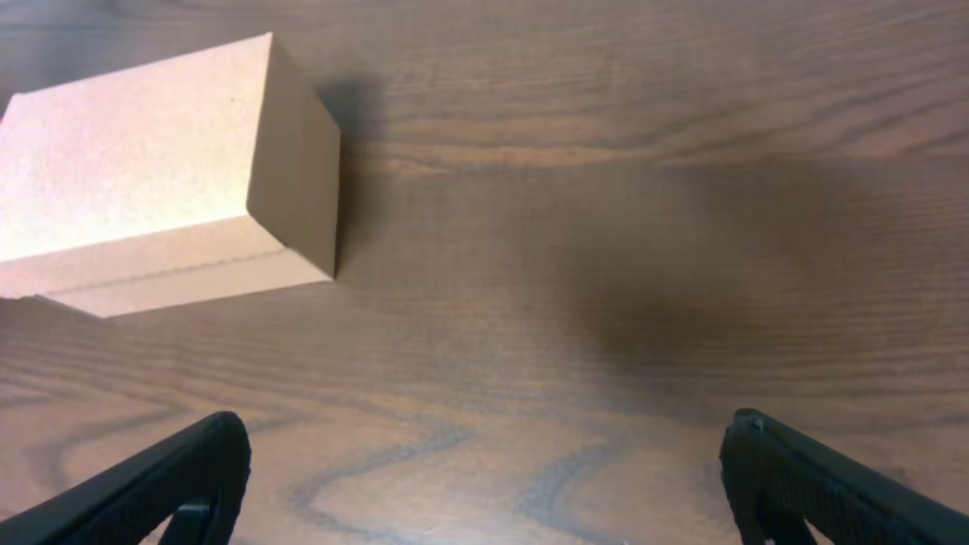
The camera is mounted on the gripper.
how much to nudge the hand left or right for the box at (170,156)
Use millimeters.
178 millimeters left

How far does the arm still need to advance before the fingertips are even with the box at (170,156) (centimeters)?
20.6 centimeters

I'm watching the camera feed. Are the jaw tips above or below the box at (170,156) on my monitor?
below

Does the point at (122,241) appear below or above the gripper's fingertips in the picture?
above

